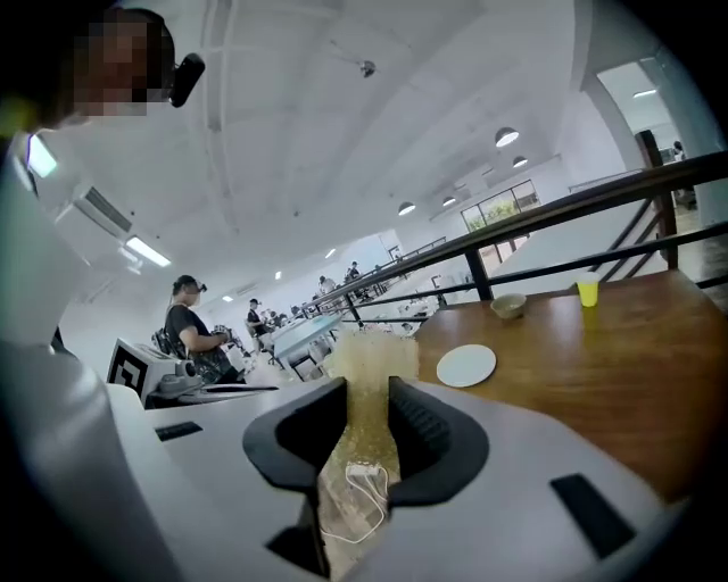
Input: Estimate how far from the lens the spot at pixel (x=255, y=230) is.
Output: Estimated at 352.0 cm.
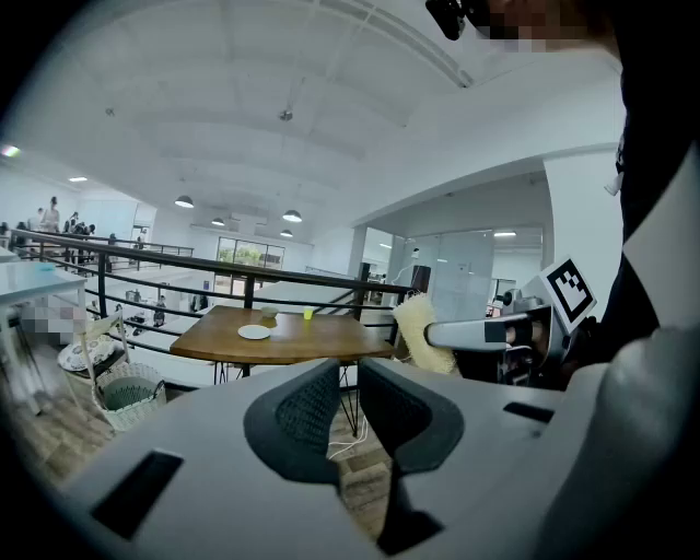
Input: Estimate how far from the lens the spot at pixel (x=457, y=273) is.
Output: Estimated at 327.1 cm.
